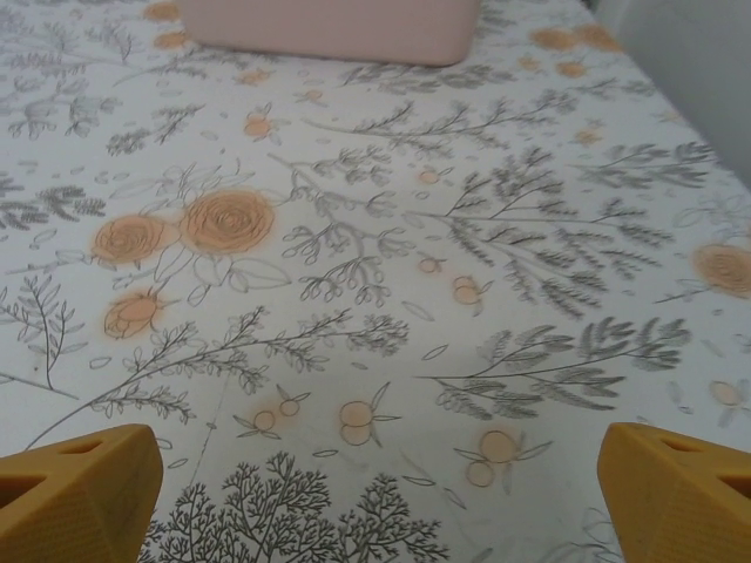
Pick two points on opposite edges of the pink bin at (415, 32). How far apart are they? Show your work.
True span ≈ 16.8 cm
Edge pixels: (189, 32), (472, 32)
Apparent span = 472 - 189 = 283 px
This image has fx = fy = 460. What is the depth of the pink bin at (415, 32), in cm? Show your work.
Depth = focal length * true span / apparent span = 460 * 16.8 / 283 = 27.3 cm
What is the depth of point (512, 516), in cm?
14.0
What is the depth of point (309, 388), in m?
0.160
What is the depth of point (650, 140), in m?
0.255
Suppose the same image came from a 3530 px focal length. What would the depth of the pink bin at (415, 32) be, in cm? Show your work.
Depth = focal length * true span / apparent span = 3530 * 16.8 / 283 = 209.6 cm
